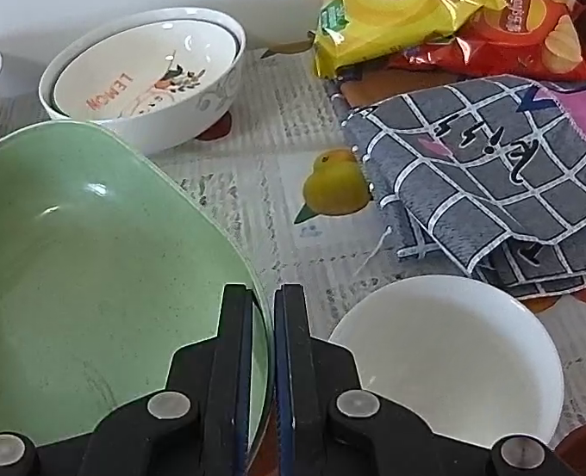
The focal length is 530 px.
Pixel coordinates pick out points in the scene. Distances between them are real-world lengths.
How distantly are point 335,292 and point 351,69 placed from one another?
0.252m

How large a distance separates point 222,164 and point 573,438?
335 mm

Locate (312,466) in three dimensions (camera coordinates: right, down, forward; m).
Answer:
(0.003, 0.032, 0.070)

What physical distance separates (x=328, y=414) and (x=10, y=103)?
0.612m

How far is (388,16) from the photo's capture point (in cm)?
44.0

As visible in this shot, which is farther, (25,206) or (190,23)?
(190,23)

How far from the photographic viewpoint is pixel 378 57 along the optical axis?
0.513m

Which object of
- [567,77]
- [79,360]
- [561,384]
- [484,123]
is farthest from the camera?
[567,77]

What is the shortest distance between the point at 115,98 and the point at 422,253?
34.5cm

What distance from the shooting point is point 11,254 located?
17.6cm

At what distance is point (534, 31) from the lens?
42.7 centimetres

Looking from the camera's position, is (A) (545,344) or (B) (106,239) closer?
(B) (106,239)

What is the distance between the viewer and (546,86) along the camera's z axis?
405 millimetres

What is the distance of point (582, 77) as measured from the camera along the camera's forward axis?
0.412 metres

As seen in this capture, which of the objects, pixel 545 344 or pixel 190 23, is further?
pixel 190 23

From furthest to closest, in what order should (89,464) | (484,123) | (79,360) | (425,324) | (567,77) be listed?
(567,77)
(484,123)
(425,324)
(79,360)
(89,464)

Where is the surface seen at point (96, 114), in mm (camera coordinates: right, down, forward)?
(-191, -117, 481)

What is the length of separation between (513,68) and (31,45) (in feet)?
1.699

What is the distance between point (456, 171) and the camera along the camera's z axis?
1.152 ft

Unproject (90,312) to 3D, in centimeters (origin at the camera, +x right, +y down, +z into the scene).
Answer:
(-6.7, 2.6, 16.7)

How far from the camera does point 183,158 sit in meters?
0.451

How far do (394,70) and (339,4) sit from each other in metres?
0.084

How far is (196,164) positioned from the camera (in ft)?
1.451
